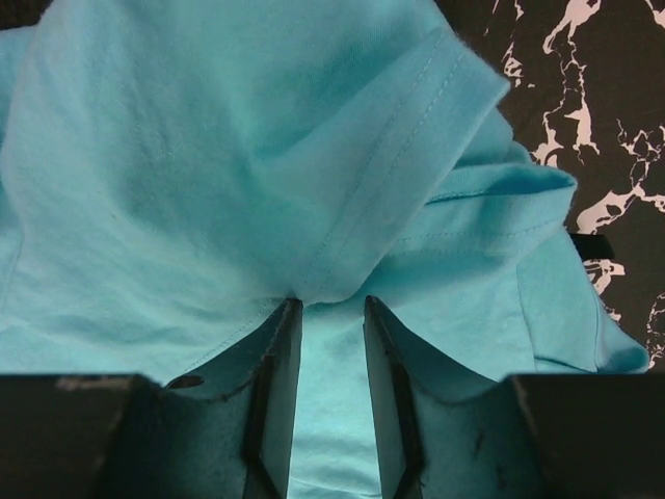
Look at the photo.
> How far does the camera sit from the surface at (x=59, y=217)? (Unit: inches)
5 inches
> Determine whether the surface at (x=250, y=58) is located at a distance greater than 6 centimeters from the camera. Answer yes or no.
yes
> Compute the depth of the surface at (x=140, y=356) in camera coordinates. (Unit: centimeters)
16 centimeters
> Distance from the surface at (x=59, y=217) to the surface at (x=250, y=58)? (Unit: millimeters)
76 millimeters
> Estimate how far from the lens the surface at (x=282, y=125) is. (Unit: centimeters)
12 centimeters
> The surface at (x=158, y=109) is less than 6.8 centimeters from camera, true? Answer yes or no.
no
